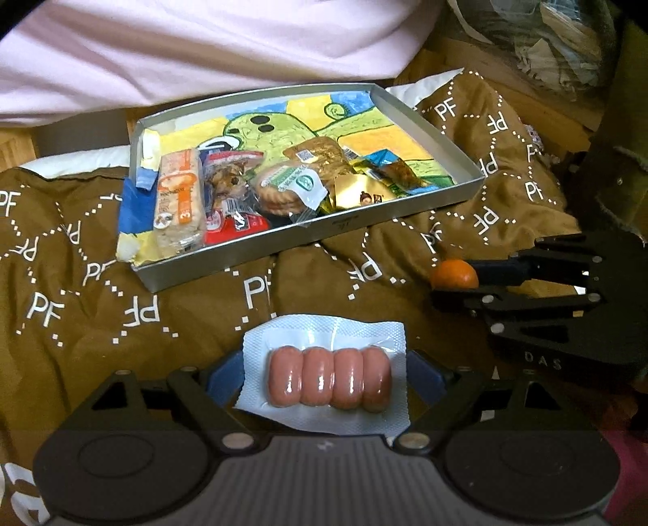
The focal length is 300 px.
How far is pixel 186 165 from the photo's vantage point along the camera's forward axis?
0.728 feet

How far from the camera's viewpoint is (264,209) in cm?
22.5

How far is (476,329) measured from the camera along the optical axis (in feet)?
0.652

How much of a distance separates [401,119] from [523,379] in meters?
0.393

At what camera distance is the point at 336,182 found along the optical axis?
9.36 inches

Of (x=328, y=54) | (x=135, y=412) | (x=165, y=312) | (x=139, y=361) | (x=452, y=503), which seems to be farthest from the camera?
(x=328, y=54)

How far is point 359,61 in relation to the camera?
15.12 inches

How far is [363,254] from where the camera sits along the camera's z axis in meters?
0.249

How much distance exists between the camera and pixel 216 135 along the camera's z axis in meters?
0.325

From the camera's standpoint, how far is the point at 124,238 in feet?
0.556

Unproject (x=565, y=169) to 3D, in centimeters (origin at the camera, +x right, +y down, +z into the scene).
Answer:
(35.5, -16.7, 32.1)

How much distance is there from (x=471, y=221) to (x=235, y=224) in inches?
10.03

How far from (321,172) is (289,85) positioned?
0.226 metres

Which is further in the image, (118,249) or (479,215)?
(479,215)

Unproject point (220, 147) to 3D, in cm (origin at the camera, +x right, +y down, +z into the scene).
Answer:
(-12.2, -15.4, 30.7)

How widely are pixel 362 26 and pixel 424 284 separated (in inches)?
16.72

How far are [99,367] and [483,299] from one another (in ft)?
0.819

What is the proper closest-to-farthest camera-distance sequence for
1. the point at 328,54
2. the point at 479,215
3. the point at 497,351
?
the point at 497,351 → the point at 479,215 → the point at 328,54

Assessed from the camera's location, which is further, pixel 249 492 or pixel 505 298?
pixel 505 298

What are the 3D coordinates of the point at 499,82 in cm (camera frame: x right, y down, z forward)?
(31.6, -36.4, 39.3)

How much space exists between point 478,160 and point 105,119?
48.5 cm

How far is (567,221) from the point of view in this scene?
27.5 cm

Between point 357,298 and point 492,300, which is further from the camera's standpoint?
point 357,298
